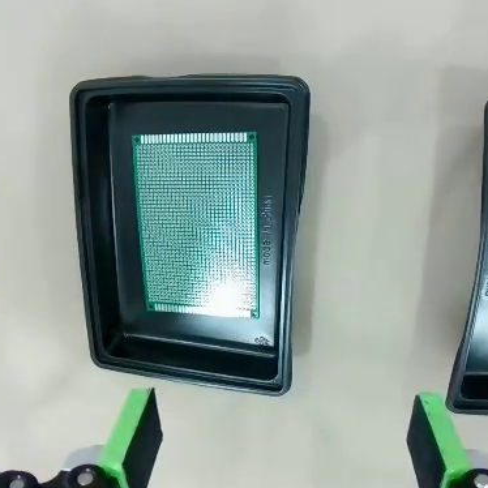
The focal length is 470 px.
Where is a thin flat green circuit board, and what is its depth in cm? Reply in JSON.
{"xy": [197, 225], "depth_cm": 29.2}
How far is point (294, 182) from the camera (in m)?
0.245
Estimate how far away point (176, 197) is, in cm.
28.7
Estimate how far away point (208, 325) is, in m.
0.316
